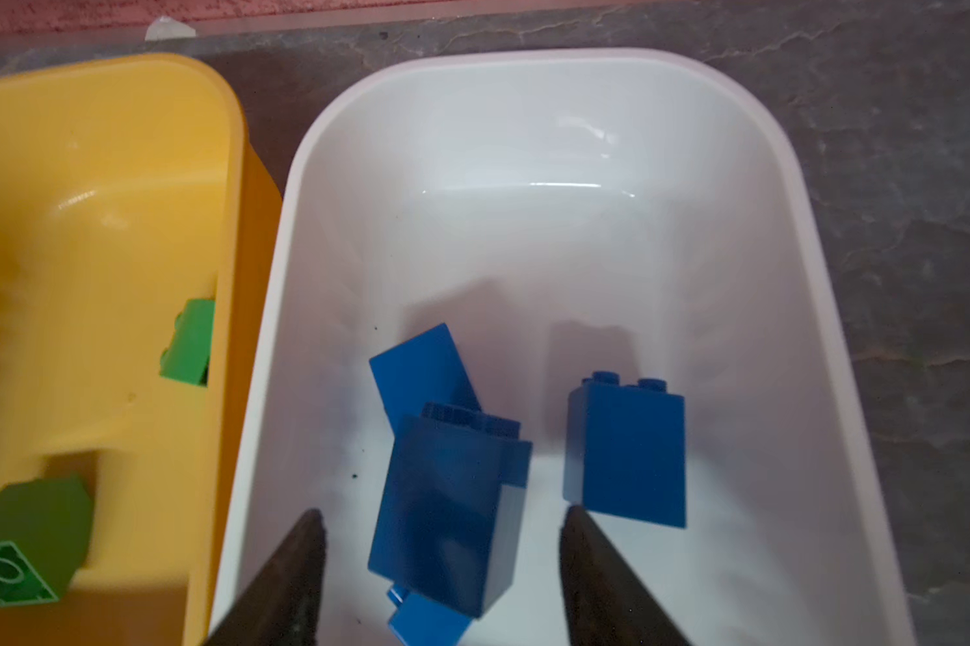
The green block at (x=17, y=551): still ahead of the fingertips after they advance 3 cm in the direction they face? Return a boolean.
True
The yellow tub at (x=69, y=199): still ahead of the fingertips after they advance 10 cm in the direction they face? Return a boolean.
True
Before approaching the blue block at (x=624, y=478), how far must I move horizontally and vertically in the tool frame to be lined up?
Right by 6.1 cm and down by 2.7 cm.
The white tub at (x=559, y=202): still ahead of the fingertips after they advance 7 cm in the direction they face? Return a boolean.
True
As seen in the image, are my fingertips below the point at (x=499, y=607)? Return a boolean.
False.
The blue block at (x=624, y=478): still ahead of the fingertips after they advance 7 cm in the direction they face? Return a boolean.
False
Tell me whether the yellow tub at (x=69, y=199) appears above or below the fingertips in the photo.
Above.
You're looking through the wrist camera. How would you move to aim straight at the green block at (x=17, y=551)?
Left by 14.9 cm and down by 6.3 cm.
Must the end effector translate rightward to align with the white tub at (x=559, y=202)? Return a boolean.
True
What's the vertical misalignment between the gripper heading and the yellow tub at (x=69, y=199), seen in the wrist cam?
Up by 2.2 cm.
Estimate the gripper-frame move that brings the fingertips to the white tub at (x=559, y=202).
Right by 5.9 cm, up by 2.9 cm and forward by 13.6 cm.
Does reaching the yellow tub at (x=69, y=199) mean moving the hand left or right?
Left.
